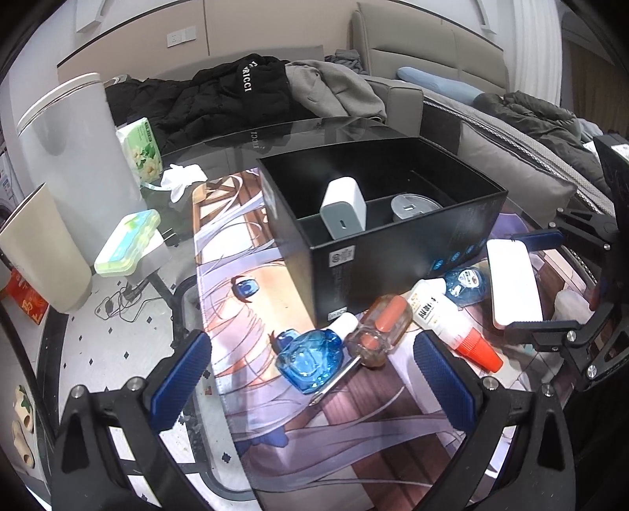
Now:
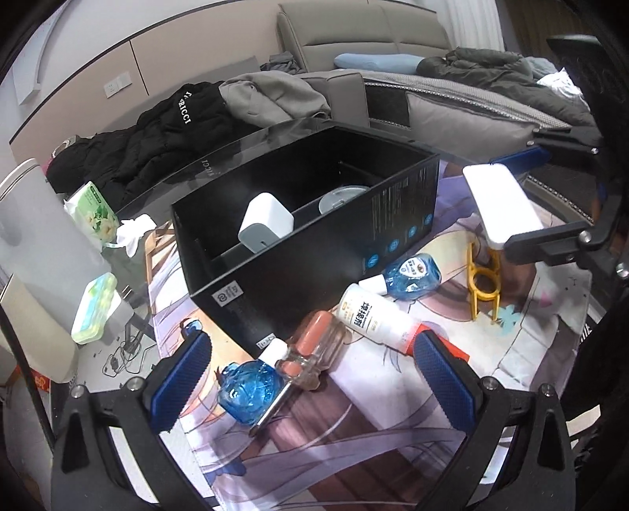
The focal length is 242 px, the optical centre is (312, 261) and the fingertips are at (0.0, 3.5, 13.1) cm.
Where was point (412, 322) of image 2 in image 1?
[467, 322]
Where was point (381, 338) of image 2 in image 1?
[439, 332]
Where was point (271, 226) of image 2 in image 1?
[355, 209]
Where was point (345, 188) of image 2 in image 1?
[413, 195]
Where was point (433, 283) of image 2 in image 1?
[480, 295]
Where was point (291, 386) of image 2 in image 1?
[359, 360]
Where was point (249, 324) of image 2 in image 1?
[337, 292]
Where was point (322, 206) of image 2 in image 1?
[394, 205]
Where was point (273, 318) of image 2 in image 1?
[350, 293]
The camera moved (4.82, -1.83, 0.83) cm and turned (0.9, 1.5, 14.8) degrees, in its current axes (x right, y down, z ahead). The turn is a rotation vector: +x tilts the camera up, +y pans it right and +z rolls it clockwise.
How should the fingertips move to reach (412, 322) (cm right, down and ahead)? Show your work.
Match in image 1: (467, 322)
Lens distortion: too large to triangulate
Depth ≈ 12.3 cm
Right of the camera ≈ 5.5 cm
Down from the camera ≈ 3.4 cm
From the fingertips = (right, down, depth) − fingertips = (5.5, 3.4, 12.3) − (0.0, 3.5, 13.1) = (5.5, -0.1, -0.8) cm
Between the fingers? no
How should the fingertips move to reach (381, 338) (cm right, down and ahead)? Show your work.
Match in image 1: (439, 332)
Lens distortion: too large to triangulate
Depth ≈ 13.0 cm
Right of the camera ≈ 4.0 cm
Down from the camera ≈ 4.4 cm
From the fingertips = (right, down, depth) − fingertips = (4.0, 4.4, 13.0) − (0.0, 3.5, 13.1) = (4.0, 0.9, -0.1) cm
Between the fingers? maybe
